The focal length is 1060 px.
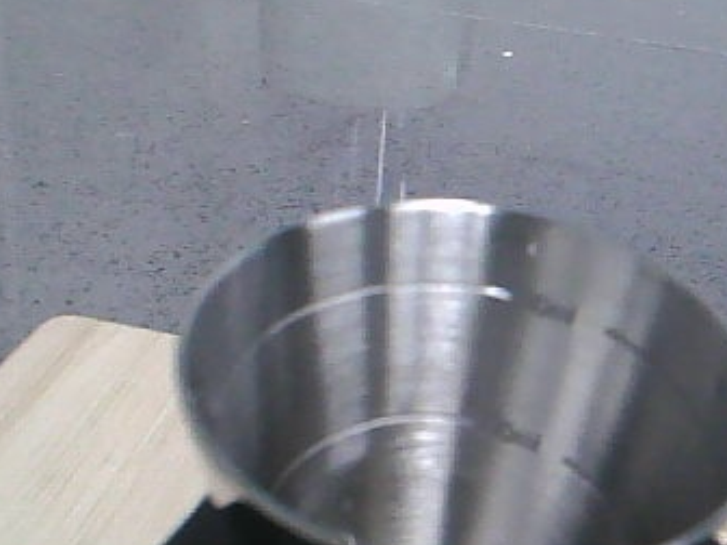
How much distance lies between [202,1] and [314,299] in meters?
0.63

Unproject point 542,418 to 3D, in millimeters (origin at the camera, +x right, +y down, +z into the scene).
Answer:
(18, 15, 106)

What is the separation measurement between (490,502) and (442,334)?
0.059 ft

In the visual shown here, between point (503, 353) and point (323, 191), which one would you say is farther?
point (323, 191)

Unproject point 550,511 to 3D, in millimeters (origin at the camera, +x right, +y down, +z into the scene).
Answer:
(19, 24, 106)

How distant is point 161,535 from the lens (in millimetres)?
262

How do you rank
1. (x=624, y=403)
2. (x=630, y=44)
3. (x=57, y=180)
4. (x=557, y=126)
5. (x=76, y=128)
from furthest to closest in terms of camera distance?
(x=630, y=44), (x=557, y=126), (x=76, y=128), (x=57, y=180), (x=624, y=403)

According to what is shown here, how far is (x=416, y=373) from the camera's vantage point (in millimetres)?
107

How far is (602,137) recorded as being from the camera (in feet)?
1.84

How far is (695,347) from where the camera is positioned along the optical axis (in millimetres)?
93

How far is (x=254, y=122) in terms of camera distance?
1.747ft

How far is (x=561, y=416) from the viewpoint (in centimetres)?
10.5

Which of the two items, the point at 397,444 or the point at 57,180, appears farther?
the point at 57,180

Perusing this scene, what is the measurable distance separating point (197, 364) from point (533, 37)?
645 millimetres

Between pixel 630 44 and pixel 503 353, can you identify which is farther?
pixel 630 44

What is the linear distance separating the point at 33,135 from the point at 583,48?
0.36 m

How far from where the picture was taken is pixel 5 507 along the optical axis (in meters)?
0.27

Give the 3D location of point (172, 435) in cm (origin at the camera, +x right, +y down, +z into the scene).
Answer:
(-5.1, 4.3, 29.3)

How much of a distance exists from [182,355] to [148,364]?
24.2 centimetres

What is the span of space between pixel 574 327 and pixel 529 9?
69.0cm

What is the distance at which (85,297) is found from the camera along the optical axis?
0.38 metres

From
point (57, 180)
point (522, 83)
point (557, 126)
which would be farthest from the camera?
point (522, 83)

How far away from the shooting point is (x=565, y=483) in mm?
106
